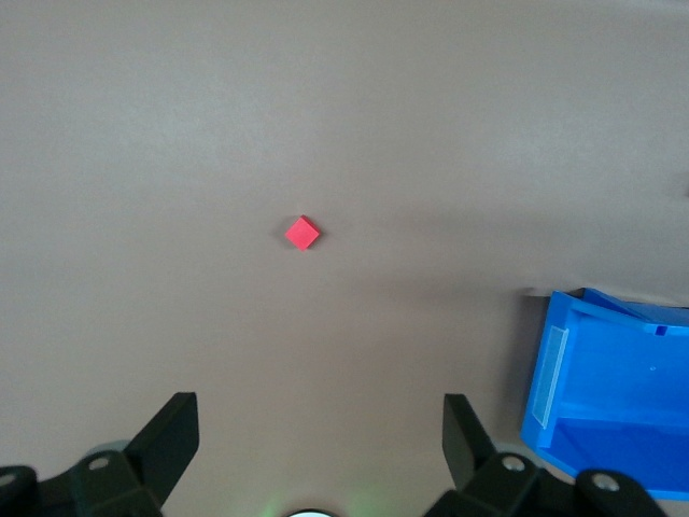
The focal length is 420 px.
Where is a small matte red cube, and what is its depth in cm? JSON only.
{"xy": [303, 234], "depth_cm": 58.9}
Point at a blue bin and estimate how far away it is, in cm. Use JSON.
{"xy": [608, 399], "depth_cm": 67.2}
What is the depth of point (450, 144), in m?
0.589
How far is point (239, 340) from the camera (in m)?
0.648
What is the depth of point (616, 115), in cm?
58.4
